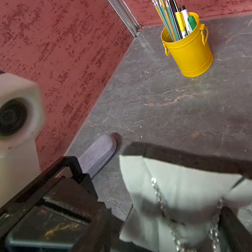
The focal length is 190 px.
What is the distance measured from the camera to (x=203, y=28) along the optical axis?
0.39m

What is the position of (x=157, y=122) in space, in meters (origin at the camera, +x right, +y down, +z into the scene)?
(0.082, -0.009, 0.489)

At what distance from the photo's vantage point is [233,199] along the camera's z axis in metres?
0.08

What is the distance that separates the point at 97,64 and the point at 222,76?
1.597 ft

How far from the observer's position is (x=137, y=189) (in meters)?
0.10

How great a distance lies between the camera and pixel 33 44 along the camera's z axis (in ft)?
2.02

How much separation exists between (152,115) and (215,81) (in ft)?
0.58

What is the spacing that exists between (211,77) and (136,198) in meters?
0.42

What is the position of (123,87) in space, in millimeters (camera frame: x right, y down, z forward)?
(-5, -122, 649)

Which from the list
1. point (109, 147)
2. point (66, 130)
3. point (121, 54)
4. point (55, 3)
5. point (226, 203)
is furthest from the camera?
point (121, 54)

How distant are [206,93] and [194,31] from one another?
0.14 m

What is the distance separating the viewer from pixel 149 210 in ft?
0.32

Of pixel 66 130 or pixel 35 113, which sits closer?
pixel 35 113

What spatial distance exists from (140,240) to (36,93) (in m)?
0.09

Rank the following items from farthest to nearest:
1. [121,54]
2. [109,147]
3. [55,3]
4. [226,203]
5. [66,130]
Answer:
[121,54]
[66,130]
[55,3]
[109,147]
[226,203]

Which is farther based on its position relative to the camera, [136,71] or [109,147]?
[136,71]

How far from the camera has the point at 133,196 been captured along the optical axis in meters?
0.10

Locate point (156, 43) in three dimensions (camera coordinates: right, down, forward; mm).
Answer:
(107, -267, 648)

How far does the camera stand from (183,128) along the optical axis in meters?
0.43

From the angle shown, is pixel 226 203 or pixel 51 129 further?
pixel 51 129

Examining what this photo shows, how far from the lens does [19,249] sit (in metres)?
0.12

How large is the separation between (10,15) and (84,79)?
26.4cm

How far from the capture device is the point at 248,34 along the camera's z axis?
0.42 m
